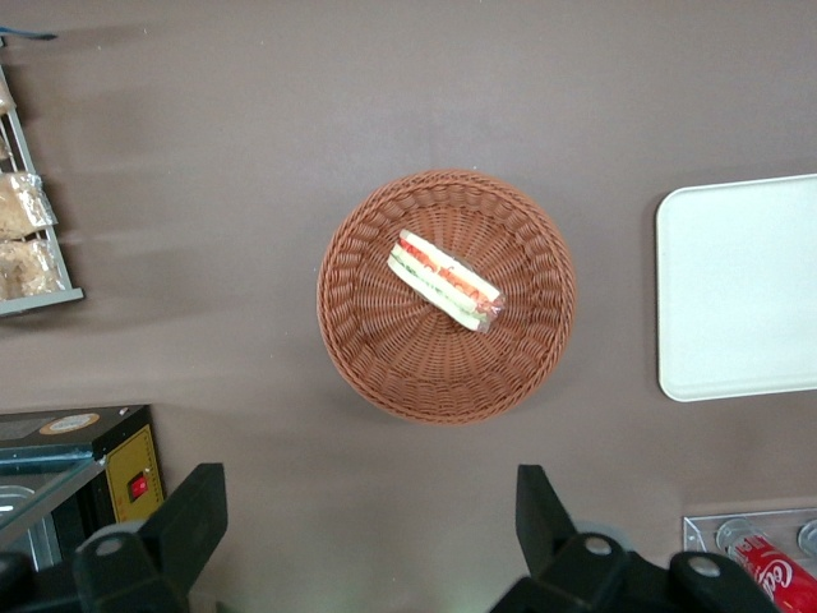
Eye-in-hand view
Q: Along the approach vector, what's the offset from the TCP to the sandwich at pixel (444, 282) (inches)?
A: 14.1
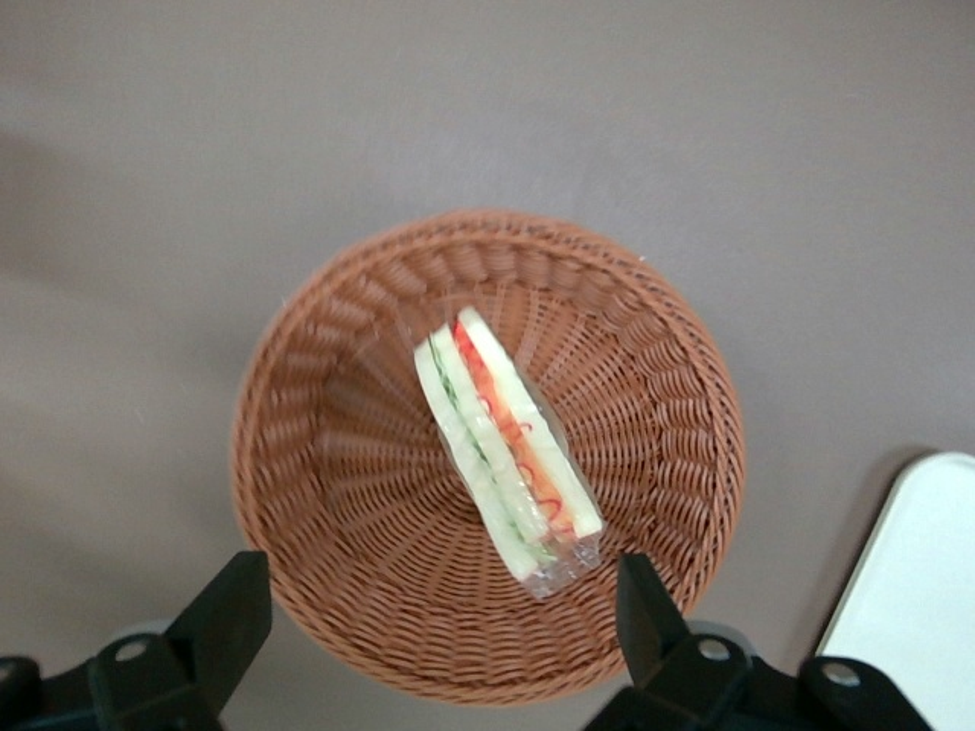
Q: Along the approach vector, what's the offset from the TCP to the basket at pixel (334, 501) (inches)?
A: 8.4
